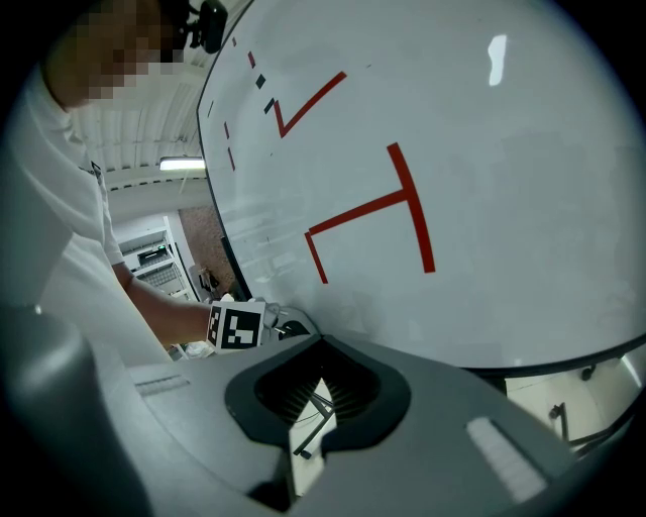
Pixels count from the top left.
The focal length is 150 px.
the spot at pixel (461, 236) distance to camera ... 0.103 m
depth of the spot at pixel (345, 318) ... 0.229 m
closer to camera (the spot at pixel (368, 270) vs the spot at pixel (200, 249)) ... the spot at pixel (368, 270)
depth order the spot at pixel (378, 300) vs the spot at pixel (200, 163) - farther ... the spot at pixel (200, 163)
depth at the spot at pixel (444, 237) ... 0.113 m
